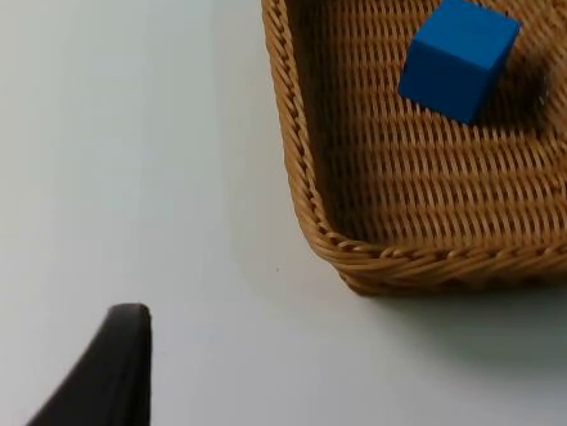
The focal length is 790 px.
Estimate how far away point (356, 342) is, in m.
0.424
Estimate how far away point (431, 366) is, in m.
0.414
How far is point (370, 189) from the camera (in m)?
0.477
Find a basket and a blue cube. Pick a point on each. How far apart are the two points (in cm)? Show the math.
Basket: pixel (287, 131), depth ~ 43.9 cm
Blue cube: pixel (457, 57), depth ~ 47.3 cm
Offset in the image plane ~ 11.4 cm
Depth offset = 47.3 - 43.9 = 3.4 cm
Distance = sqrt(offset in the image plane**2 + depth offset**2) = sqrt(11.4**2 + 3.4**2) = 11.9 cm
